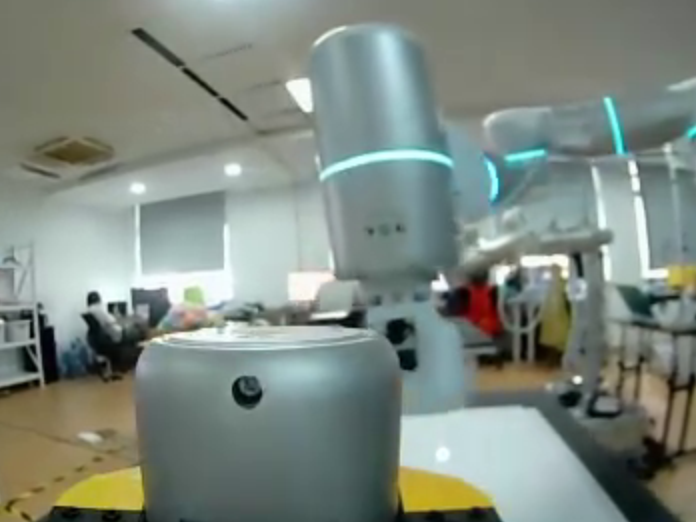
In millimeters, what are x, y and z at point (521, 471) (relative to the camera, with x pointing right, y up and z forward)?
(232, -261, 466)

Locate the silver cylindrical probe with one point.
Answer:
[269, 457]

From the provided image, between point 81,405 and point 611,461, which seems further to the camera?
point 81,405

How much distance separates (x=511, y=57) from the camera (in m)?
2.854

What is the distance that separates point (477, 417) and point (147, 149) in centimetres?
440.5

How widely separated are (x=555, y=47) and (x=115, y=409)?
4.735 meters

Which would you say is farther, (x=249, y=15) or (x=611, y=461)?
(x=249, y=15)

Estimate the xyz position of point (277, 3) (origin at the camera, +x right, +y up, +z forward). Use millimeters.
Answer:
(-353, 1515, 2124)

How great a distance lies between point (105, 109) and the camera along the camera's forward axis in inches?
117.36

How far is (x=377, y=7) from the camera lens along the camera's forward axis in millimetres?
2265

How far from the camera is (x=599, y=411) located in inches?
69.80

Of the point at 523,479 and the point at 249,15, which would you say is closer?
the point at 523,479

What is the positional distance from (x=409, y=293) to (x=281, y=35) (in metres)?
2.706

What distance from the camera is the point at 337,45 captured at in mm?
284

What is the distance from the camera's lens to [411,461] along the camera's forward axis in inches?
20.97

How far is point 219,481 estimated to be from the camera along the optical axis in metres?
0.061

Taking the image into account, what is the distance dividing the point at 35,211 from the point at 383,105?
5.651 meters

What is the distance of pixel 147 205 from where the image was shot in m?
5.310
